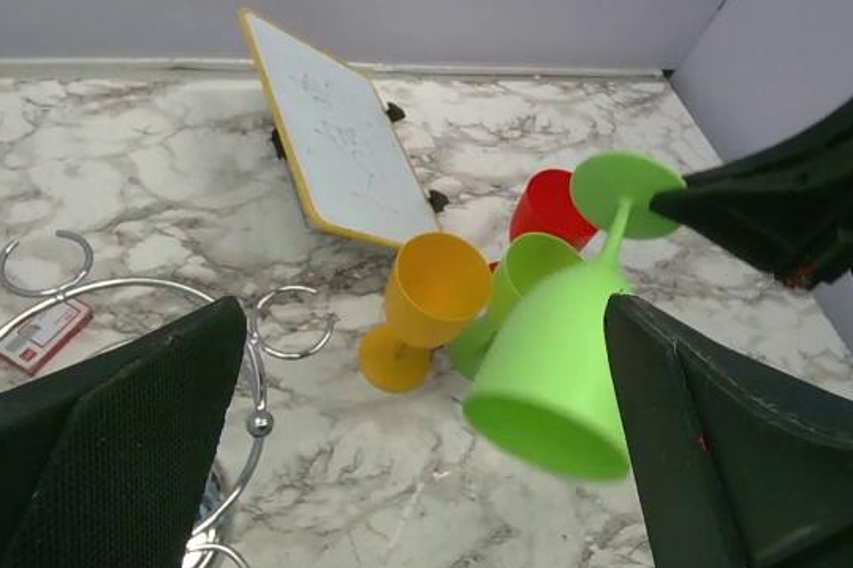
**Question:** Is it true that the small red-and-white box at 29,348 is anywhere but the right half of the image?
A) no B) yes
**Answer:** B

**Question:** Stitching this image onto the left end of a panorama, would the small red-and-white box at 29,348 sit nearer the stitch line than the far edge?
A) yes B) no
**Answer:** B

